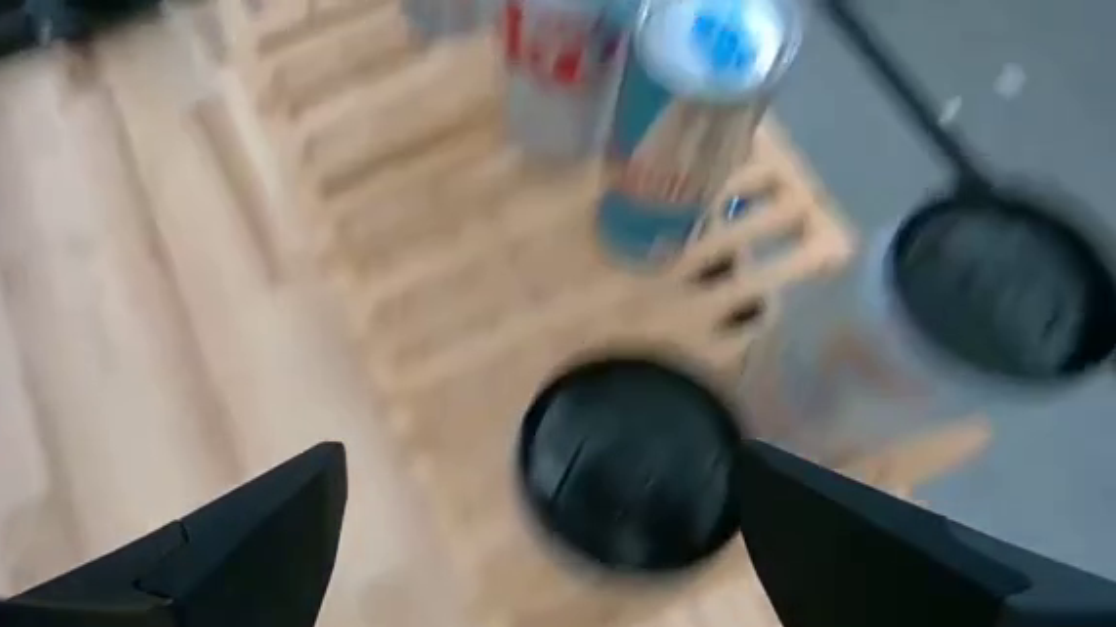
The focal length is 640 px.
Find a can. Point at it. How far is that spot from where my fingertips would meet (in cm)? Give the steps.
Where the fingertips would meet: at (547, 464), depth ≈ 10.9 cm
Can: at (714, 47), depth ≈ 20.4 cm
Ahead = object depth − fingertip depth = 20.4 − 10.9 = 9.5 cm
Right of the fingertips ≈ 6.3 cm
Down from the fingertips ≈ -11.8 cm
Total distance = √(ahead² + right² + down²) = √(9.5² + 6.3² + (-11.8)²) = 16.4 cm
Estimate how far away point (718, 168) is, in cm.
23.8
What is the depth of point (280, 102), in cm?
36.9
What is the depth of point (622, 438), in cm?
14.9
